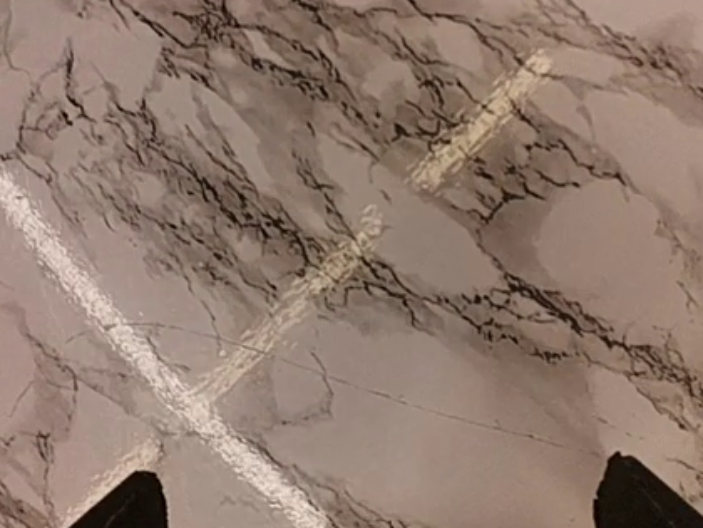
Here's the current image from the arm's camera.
The camera is separated from the spot at pixel x=56, y=394 by twenty-one centimetres.
Taking depth into account, the spot at pixel x=56, y=394 and the spot at pixel x=174, y=245 are eight centimetres apart.
The estimated depth of the spot at pixel x=340, y=25 from the camera is eighteen centimetres.
The depth of the spot at pixel x=46, y=433 is twenty-one centimetres.
